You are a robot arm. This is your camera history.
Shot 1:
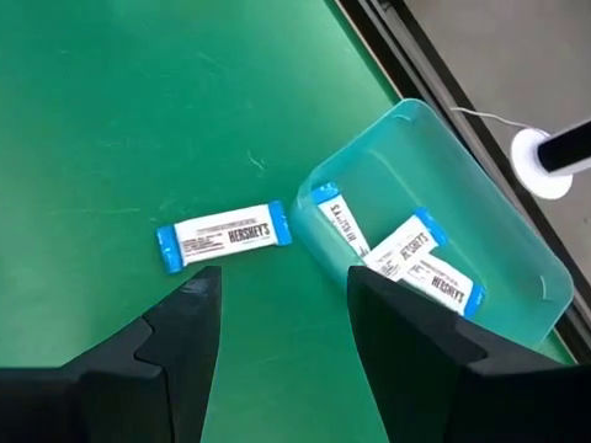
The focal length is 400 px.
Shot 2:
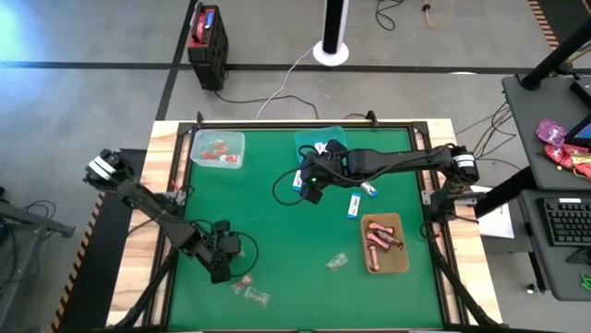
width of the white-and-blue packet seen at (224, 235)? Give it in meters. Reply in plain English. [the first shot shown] It's about 0.030 m across.
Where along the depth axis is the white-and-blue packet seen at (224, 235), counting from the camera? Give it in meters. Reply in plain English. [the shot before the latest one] The white-and-blue packet seen at (224, 235) sits about 0.284 m away.
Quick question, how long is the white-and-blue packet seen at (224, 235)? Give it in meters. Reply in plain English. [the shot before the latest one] 0.092 m, roughly.
